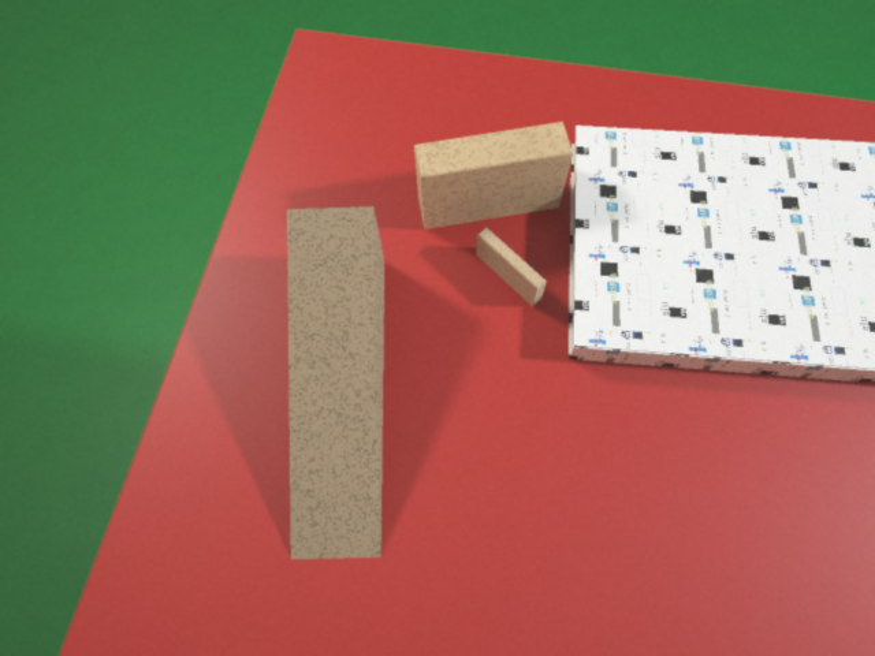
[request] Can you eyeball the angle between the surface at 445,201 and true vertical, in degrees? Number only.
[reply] 0
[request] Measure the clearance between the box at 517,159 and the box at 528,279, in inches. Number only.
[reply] 0.8
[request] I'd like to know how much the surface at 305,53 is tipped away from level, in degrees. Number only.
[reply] 0
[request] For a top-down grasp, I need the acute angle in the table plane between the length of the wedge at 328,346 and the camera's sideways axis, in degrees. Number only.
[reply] 89
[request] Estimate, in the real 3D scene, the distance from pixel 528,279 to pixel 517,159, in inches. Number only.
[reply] 2.9
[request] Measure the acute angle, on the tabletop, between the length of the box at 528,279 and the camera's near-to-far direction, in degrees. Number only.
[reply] 39
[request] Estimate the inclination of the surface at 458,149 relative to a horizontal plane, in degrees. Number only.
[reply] 0
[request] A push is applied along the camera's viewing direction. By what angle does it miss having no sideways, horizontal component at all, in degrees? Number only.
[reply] 23
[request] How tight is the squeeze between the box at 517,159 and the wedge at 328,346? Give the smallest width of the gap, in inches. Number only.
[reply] 1.4
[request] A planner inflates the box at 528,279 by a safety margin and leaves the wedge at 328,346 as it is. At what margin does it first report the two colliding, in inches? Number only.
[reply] 2.4
